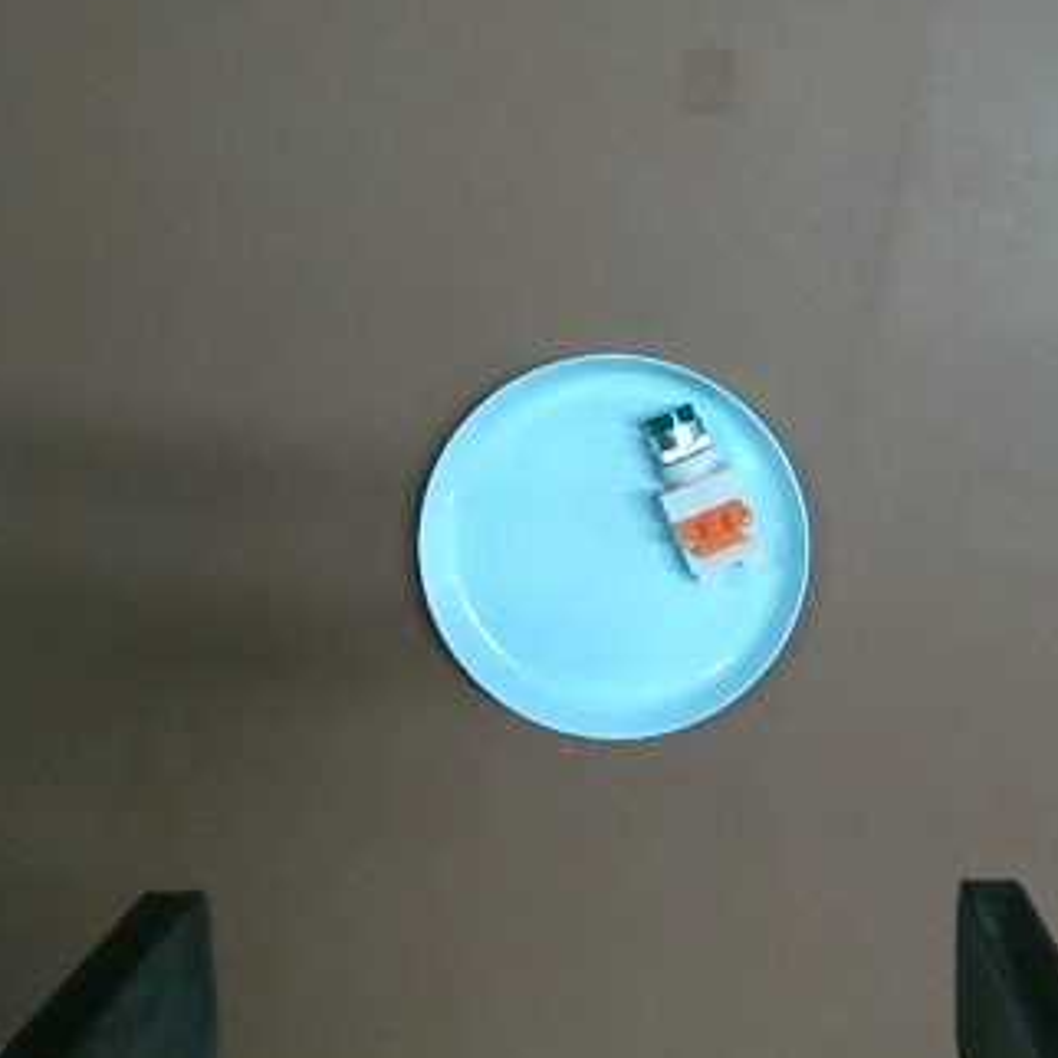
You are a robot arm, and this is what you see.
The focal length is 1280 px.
- the light blue plate_width: 184mm
- the light blue plate camera distance: 615mm
